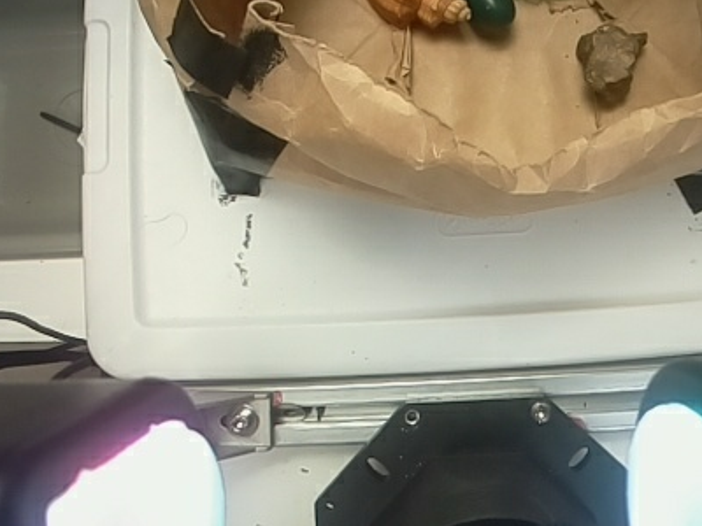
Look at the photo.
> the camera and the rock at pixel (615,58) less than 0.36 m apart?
Yes
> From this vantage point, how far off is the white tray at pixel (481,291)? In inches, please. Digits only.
11.1
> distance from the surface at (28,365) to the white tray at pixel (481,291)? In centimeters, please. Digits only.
24.6
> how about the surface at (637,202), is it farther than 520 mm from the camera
No
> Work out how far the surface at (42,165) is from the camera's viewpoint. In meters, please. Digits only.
0.389
